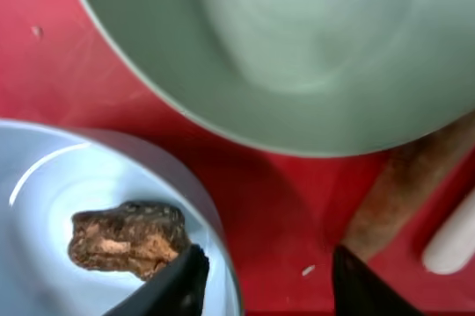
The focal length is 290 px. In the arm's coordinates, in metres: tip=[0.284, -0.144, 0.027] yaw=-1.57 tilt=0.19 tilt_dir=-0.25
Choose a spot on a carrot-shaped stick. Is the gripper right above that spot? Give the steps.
Carrot-shaped stick: pixel (401, 190)
Going straight down, the gripper lands at: (263, 209)
Offset right in the picture ≈ 0.057 m
Offset up in the picture ≈ 0.015 m
Picture right, in the arm's axes = (cos(yaw), sin(yaw)) = (cos(-1.57), sin(-1.57)) = (0.001, -1.000)
Picture up, in the arm's axes = (-sin(yaw), cos(yaw)) = (1.000, 0.001)
Move = offset right * picture right + offset up * picture up = 0.057 * (0.001, -1.000) + 0.015 * (1.000, 0.001) = (0.015, -0.057) m
Target = tip + move = (0.284, -0.144) + (0.015, -0.057) = (0.299, -0.201) m
Distance to move = sqrt(0.015^2 + (-0.057)^2) = 0.059 m
Lined up (within 0.02 m)? 0.059 >= 0.02, so no
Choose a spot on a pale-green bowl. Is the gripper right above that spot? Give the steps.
Pale-green bowl: pixel (322, 71)
Going straight down, the gripper lands at: (263, 209)
Offset right in the picture ≈ 0.023 m
Offset up in the picture ≈ 0.062 m
Picture right, in the arm's axes = (cos(yaw), sin(yaw)) = (cos(-1.57), sin(-1.57)) = (0.001, -1.000)
Picture up, in the arm's axes = (-sin(yaw), cos(yaw)) = (1.000, 0.001)
Move = offset right * picture right + offset up * picture up = 0.023 * (0.001, -1.000) + 0.062 * (1.000, 0.001) = (0.062, -0.023) m
Target = tip + move = (0.284, -0.144) + (0.062, -0.023) = (0.346, -0.167) m
Distance to move = sqrt(0.062^2 + (-0.023)^2) = 0.066 m
Lined up (within 0.02 m)? 0.066 >= 0.02, so no
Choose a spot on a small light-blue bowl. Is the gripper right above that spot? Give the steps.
Small light-blue bowl: pixel (40, 202)
Going straight down, the gripper lands at: (263, 209)
Offset right in the picture ≈ -0.092 m
Offset up in the picture ≈ 0.009 m
Picture right, in the arm's axes = (cos(yaw), sin(yaw)) = (cos(-1.57), sin(-1.57)) = (0.001, -1.000)
Picture up, in the arm's axes = (-sin(yaw), cos(yaw)) = (1.000, 0.001)
Move = offset right * picture right + offset up * picture up = -0.092 * (0.001, -1.000) + 0.009 * (1.000, 0.001) = (0.009, 0.092) m
Target = tip + move = (0.284, -0.144) + (0.009, 0.092) = (0.293, -0.052) m
Distance to move = sqrt(0.009^2 + 0.092^2) = 0.092 m
Lined up (within 0.02 m)? 0.092 >= 0.02, so no
